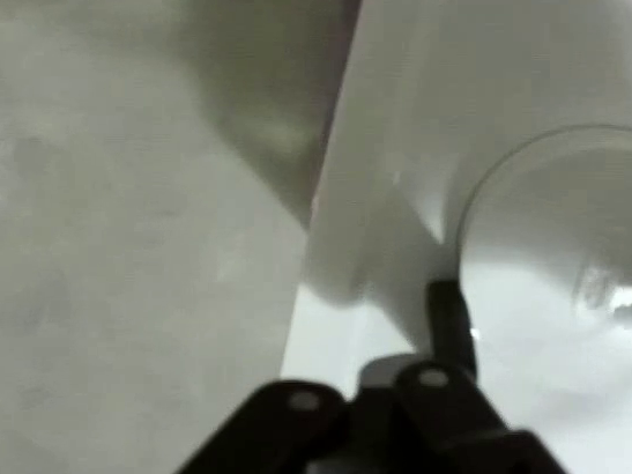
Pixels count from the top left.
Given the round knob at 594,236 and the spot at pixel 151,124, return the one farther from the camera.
The spot at pixel 151,124.
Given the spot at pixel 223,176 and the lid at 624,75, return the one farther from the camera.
The spot at pixel 223,176.
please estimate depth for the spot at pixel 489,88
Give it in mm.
About 155 millimeters.
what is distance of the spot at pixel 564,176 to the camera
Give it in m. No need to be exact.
About 0.15 meters.
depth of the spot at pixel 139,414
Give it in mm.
About 382 millimeters.
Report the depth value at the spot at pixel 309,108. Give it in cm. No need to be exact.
About 33 centimeters.
